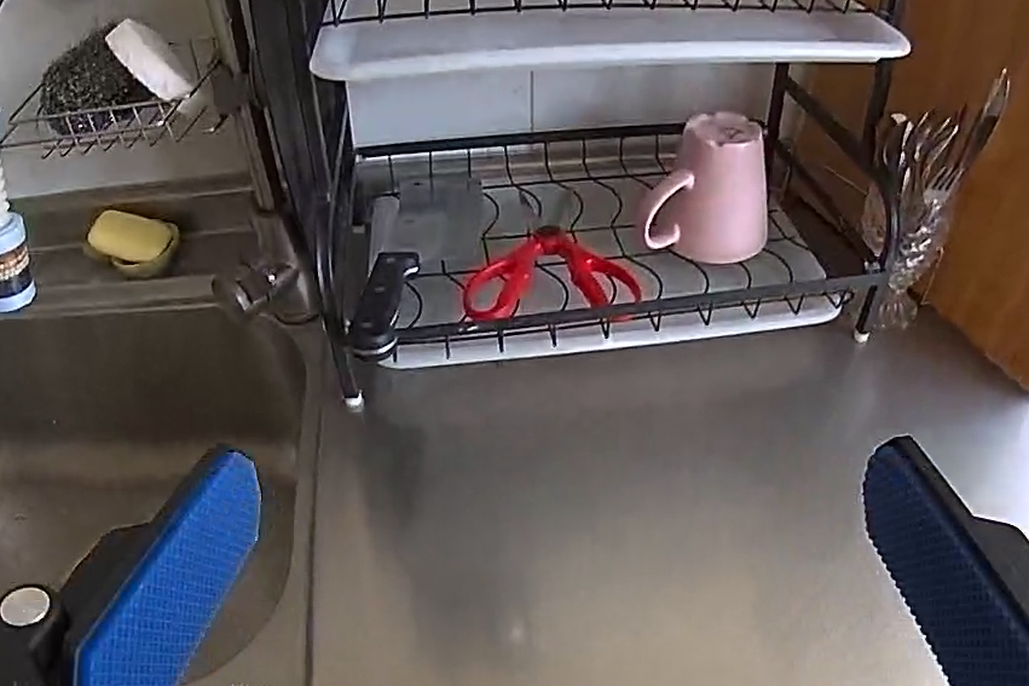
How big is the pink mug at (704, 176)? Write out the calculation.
Real size ~ 12.0 cm
Edges: (704, 114), (704, 265)
Size in pixels = 265 - 114 = 151 px
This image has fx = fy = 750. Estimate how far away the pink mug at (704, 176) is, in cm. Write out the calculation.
Depth = focal length * real size / size in pixels = 750 * 12.0 / 151 = 59.6 cm
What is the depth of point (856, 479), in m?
0.47
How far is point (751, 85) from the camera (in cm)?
71.0
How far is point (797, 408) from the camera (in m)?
0.52
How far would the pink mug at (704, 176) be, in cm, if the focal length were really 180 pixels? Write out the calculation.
Depth = focal length * real size / size in pixels = 180 * 12.0 / 151 = 14.3 cm
